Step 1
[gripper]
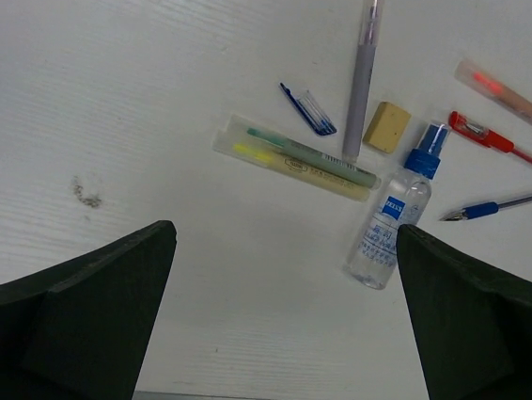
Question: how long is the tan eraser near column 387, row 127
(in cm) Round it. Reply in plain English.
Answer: 3 centimeters, roughly.

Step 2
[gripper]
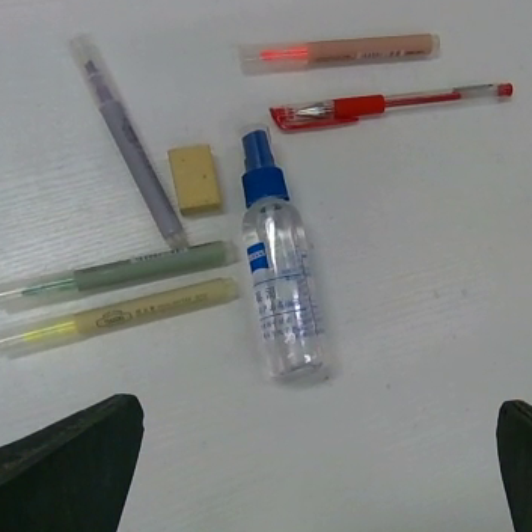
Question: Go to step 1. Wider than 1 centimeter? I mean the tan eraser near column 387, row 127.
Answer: Yep

